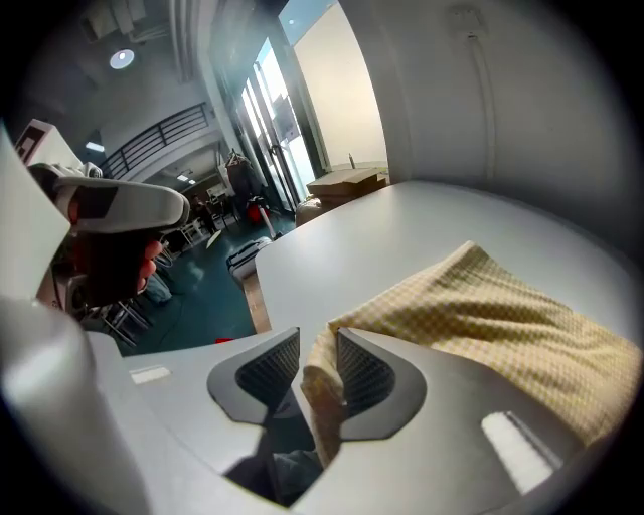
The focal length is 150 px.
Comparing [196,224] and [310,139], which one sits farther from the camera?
[196,224]

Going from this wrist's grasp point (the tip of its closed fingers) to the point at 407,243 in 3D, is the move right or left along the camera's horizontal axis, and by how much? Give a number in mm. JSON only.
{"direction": "right", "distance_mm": 140}

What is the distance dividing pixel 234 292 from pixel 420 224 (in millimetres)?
1682

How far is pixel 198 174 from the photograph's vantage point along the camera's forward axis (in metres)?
3.097

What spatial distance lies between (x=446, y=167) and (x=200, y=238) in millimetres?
4576

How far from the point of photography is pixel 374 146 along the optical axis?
80.4 centimetres

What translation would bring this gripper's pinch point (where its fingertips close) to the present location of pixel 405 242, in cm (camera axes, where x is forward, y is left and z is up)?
(11.2, -13.9, 7.1)

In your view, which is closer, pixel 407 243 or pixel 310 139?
pixel 407 243

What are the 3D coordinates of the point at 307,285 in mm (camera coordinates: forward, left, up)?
(204, 18, -42)

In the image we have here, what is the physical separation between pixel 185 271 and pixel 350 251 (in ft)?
10.725

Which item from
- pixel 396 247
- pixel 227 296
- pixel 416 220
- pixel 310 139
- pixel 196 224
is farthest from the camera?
pixel 196 224

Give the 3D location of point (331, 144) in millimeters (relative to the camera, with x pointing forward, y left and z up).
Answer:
(1081, -89, 903)

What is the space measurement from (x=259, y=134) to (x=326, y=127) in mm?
1545

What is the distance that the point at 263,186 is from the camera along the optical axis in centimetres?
278.6

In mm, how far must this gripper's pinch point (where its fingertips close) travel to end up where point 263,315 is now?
493

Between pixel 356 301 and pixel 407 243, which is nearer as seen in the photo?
pixel 356 301

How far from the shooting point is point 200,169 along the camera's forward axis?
305.8cm

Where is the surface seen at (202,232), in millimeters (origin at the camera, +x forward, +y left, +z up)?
(3348, 3067, 563)

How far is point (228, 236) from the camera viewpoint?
2.890 metres

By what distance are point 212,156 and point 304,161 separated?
344.9 cm

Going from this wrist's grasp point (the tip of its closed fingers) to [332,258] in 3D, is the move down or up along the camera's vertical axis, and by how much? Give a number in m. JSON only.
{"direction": "up", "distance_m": 0.047}

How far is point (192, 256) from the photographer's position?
2700 millimetres

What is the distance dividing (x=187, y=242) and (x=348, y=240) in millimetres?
4529

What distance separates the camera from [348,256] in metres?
0.231

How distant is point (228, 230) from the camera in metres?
3.211

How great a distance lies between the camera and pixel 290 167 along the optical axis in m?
1.756

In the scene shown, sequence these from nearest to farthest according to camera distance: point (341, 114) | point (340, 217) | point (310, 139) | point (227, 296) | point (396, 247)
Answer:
point (396, 247)
point (340, 217)
point (341, 114)
point (310, 139)
point (227, 296)
